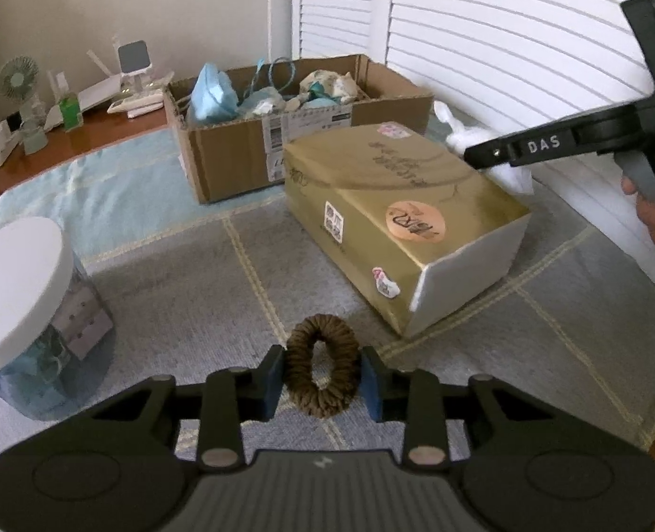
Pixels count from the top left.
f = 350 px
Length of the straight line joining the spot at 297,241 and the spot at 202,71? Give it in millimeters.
about 178 millimeters
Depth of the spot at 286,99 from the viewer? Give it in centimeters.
about 29.8 centimeters
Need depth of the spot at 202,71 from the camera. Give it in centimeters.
about 26.0 centimeters
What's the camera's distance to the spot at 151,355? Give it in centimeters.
about 17.5 centimeters
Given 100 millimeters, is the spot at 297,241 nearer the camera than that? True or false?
false
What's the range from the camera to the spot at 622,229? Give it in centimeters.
about 25.4 centimeters
